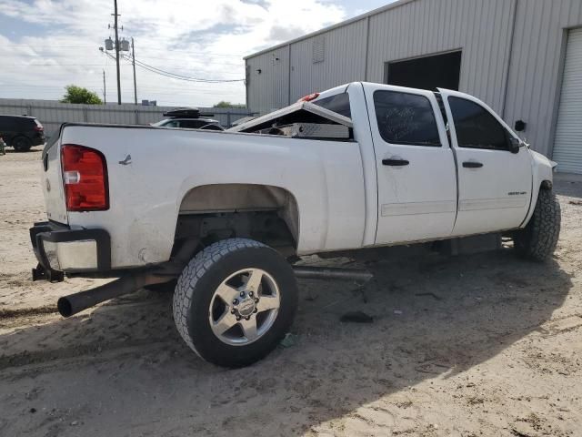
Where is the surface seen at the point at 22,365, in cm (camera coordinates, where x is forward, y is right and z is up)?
(298, -182, -99)

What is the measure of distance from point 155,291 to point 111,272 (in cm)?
155

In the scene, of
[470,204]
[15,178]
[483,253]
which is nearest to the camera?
[470,204]

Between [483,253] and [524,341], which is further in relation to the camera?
[483,253]

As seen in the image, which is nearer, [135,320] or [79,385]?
[79,385]

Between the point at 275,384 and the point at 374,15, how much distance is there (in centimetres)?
1971

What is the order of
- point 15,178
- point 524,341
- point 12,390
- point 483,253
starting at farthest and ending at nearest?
point 15,178 > point 483,253 > point 524,341 > point 12,390

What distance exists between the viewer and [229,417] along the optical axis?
2.44m

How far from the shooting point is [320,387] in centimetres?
273

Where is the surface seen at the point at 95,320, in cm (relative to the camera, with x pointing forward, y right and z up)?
(372, -165, -86)

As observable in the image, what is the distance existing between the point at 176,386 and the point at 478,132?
3.61 metres

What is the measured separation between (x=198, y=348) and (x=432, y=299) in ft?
8.12

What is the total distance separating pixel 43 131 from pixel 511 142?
24.4 metres

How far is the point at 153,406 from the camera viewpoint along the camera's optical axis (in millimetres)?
2531

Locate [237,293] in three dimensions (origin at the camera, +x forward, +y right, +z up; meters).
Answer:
(2.86, -0.34, -0.49)

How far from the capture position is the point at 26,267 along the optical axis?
4.90m

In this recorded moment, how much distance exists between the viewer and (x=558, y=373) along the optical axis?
9.46 feet

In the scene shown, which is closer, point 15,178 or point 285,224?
point 285,224

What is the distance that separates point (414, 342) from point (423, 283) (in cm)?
141

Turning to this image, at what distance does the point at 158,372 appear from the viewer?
290cm

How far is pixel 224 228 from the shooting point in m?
3.32

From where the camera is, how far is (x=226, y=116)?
113ft

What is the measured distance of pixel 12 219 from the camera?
7.07 m
